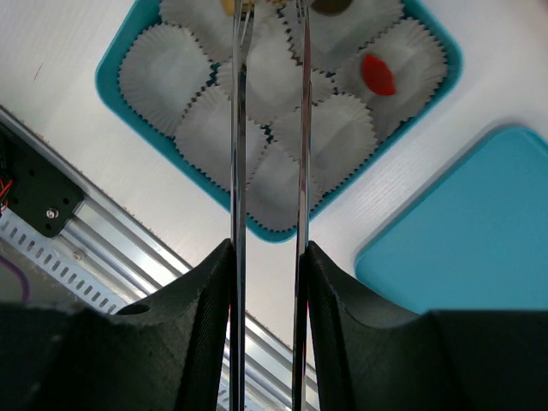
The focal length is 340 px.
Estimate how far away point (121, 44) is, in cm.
22.9
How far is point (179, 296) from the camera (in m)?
0.086
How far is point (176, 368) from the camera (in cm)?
6.3
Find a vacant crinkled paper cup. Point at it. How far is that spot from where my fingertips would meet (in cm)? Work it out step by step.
Where the fingertips would meet: pixel (269, 245), depth ≈ 14.9 cm
Vacant crinkled paper cup: pixel (164, 68), depth ≈ 27.0 cm
Ahead = object depth - fingertip depth = 27.0 - 14.9 = 12.1 cm
Right of the fingertips ≈ -8.7 cm
Down from the fingertips ≈ -12.9 cm
Total distance = √(ahead² + right² + down²) = √(12.1² + (-8.7)² + (-12.9)²) = 19.7 cm
